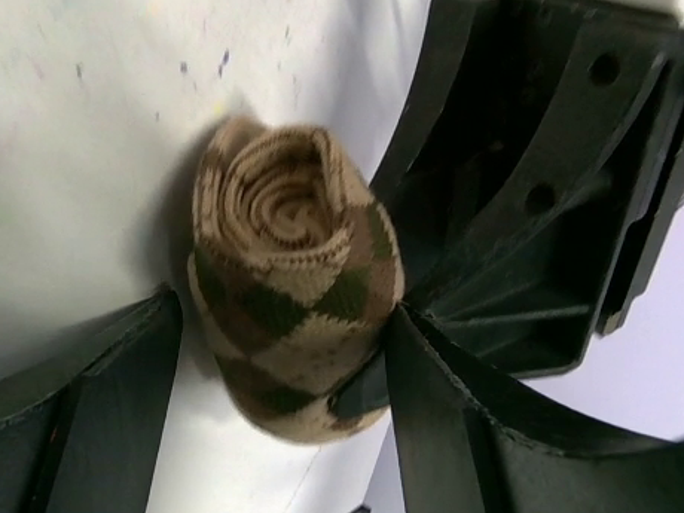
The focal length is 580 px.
The z-distance from the camera to the surface at (345, 271) is 12.8 cm.
The socks at (296, 281) is at a depth of 12.6 cm.
The distance from the camera to the surface at (372, 118) is 26.0 cm.
In camera coordinates, the surface at (183, 464) has a depth of 18.3 cm.
